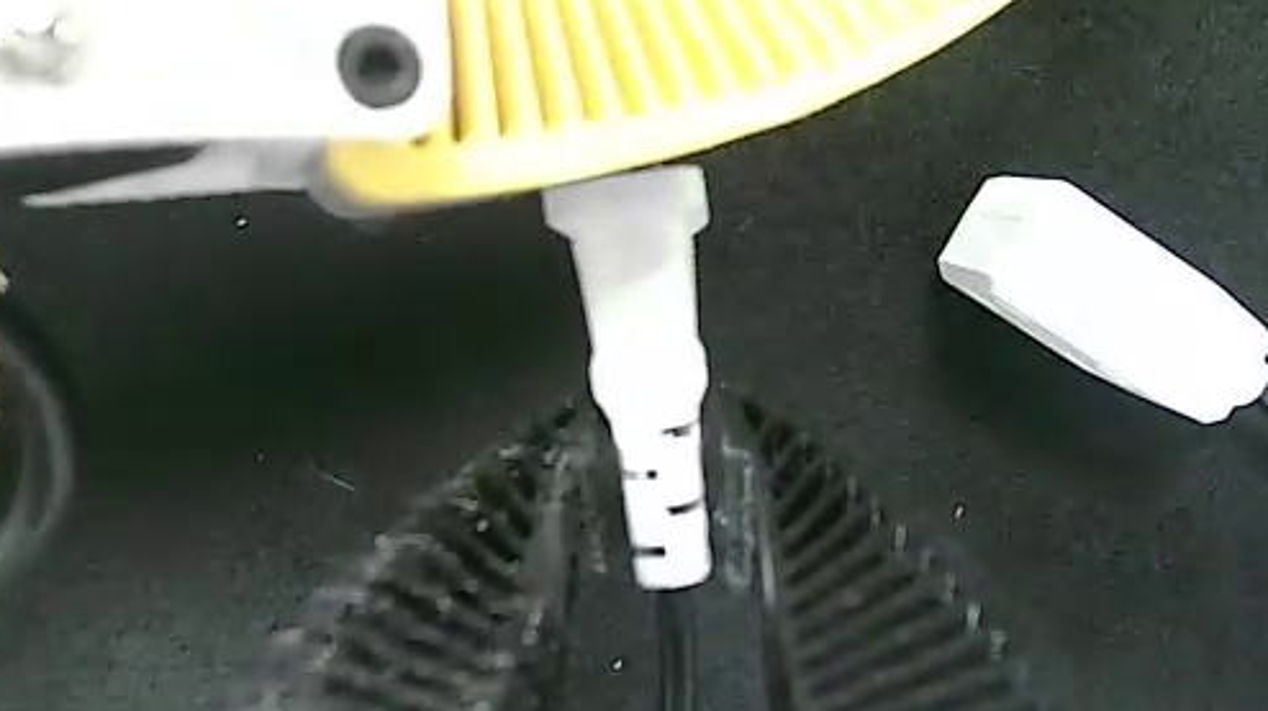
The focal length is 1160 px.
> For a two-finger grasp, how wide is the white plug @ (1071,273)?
about 0.023 m
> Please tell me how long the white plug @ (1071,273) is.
about 0.054 m
